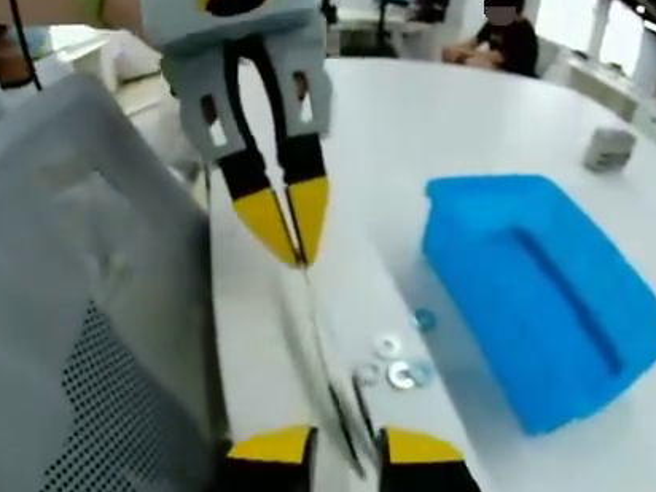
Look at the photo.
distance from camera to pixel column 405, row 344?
184 mm
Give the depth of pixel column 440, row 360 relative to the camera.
176 mm
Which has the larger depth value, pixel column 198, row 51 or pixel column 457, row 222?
pixel column 457, row 222
